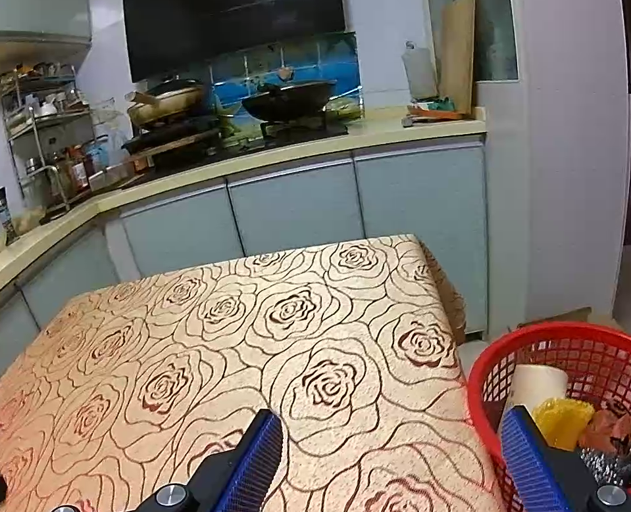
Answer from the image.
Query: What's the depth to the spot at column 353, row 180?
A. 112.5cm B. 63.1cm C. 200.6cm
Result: A
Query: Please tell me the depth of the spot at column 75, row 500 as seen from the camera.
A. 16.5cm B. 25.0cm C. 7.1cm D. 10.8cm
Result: B
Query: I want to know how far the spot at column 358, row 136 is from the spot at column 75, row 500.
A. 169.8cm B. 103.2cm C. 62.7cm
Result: B
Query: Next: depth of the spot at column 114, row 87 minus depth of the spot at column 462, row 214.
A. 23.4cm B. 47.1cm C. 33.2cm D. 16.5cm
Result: C
